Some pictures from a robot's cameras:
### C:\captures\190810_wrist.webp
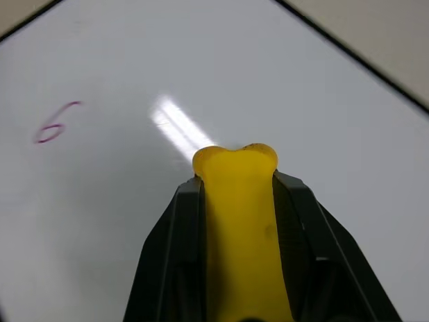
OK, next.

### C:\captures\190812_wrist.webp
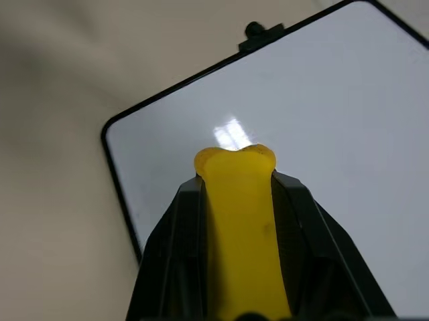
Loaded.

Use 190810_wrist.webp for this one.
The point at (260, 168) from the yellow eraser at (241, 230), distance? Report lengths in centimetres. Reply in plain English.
approx 2.3 centimetres
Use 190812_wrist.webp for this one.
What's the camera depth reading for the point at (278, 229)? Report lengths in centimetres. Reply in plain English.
Maybe 8.7 centimetres.
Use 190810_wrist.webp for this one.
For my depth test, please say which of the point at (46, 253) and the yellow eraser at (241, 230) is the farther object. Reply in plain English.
The point at (46, 253) is more distant.
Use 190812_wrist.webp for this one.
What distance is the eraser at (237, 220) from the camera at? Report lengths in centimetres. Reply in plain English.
I'd estimate 9.1 centimetres.
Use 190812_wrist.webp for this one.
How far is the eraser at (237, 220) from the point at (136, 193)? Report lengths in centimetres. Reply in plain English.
Best guess: 7.6 centimetres.
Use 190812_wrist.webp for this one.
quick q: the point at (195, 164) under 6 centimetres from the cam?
no
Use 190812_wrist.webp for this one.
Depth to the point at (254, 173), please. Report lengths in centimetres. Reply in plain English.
That's 9.7 centimetres.
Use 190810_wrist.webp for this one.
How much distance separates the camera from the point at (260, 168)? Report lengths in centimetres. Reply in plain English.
Estimated at 9.9 centimetres.
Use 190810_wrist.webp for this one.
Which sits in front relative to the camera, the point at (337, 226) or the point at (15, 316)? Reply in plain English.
The point at (337, 226) is closer.
